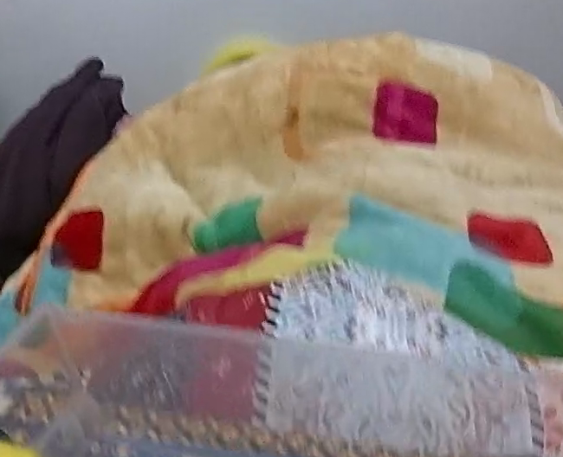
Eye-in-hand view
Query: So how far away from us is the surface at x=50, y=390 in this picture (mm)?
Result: Its depth is about 237mm.
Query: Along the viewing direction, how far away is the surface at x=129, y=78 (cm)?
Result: It's roughly 156.2cm from the lens.
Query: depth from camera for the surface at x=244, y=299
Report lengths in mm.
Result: It's roughly 357mm from the lens.
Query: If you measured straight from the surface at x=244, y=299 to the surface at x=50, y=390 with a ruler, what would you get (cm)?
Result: Around 15.2cm, point to point.
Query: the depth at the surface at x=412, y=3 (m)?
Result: Close to 1.358m.
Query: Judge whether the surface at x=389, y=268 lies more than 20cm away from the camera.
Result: Yep
